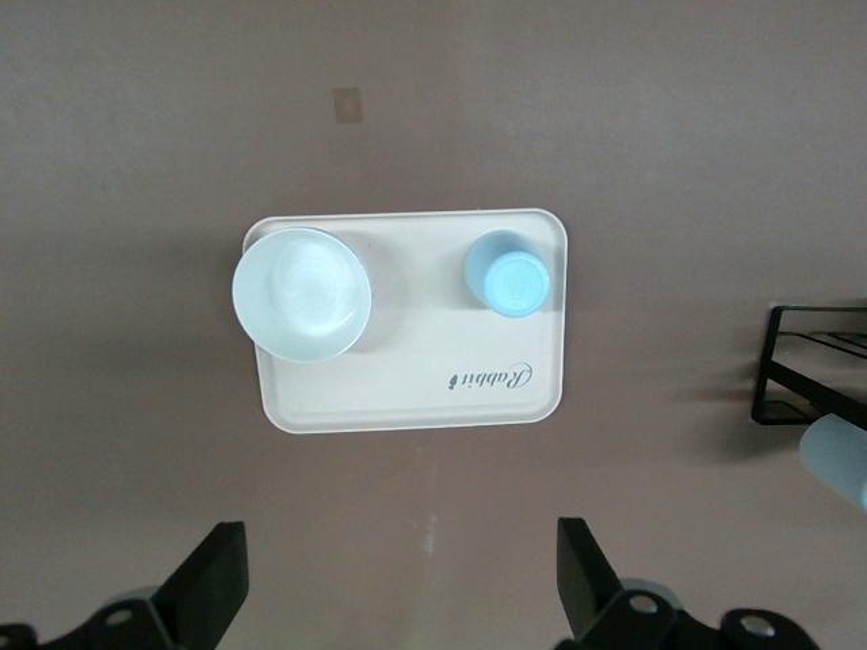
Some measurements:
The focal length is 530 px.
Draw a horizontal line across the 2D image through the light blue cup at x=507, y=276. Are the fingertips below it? Yes
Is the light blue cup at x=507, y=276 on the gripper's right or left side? Right
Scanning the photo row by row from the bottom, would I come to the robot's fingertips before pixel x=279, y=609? No
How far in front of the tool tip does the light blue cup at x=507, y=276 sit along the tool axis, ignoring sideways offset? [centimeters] About 25.2 cm
